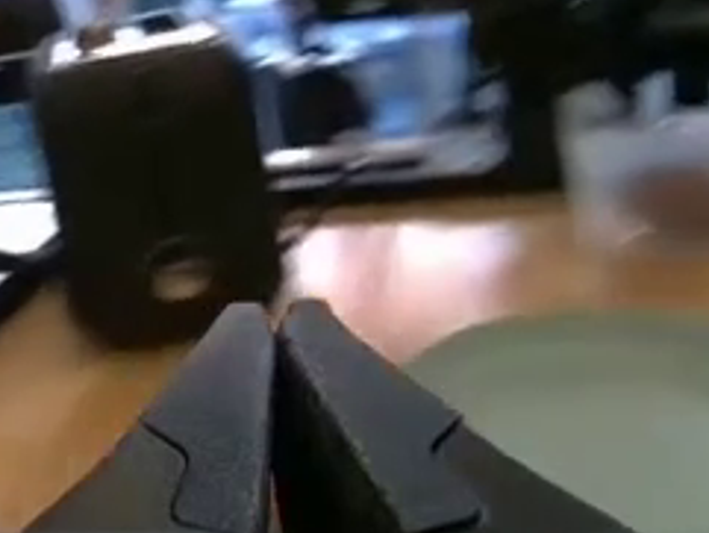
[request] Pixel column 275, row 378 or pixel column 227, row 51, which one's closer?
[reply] Pixel column 275, row 378
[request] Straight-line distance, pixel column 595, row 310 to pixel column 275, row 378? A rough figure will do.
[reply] Approx. 47 cm
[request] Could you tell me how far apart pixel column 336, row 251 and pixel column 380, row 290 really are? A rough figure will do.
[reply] Approx. 8 cm
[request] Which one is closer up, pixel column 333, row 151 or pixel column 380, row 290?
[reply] Pixel column 380, row 290
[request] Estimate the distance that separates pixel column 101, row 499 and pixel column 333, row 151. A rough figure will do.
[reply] Approx. 81 cm
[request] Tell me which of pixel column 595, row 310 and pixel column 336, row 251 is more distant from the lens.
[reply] Pixel column 336, row 251
